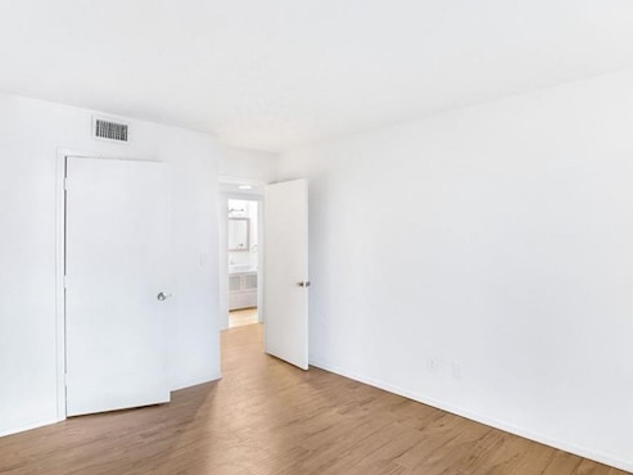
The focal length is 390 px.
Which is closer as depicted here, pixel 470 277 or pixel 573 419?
pixel 573 419

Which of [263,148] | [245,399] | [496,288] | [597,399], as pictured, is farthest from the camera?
[263,148]

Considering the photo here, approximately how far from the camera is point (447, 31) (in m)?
1.91

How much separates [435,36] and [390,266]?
7.03 feet

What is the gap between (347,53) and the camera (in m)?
2.17

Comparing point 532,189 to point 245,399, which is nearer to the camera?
point 532,189

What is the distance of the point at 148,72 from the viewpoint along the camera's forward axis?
2.47 m

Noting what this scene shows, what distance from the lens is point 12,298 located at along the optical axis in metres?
2.94

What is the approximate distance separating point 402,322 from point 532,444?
131cm

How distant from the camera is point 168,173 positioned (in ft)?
11.6

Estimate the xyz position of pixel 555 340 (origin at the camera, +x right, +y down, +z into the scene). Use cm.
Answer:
(165, 71, 261)

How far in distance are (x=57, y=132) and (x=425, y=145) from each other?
3.03m

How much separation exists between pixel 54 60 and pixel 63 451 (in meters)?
2.54

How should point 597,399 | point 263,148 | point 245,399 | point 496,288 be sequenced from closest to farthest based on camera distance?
point 597,399 < point 496,288 < point 245,399 < point 263,148

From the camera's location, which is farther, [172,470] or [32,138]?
[32,138]

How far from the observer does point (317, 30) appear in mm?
1920

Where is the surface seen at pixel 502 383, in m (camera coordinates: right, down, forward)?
(1.41, 1.10, 2.89)

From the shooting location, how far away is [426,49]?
82.9 inches

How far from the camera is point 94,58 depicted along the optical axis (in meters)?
2.28

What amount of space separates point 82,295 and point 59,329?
0.96 ft

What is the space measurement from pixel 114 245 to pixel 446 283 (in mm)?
2805

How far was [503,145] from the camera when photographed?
286 centimetres

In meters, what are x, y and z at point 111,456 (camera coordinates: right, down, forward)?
(-1.36, 1.45, 2.66)
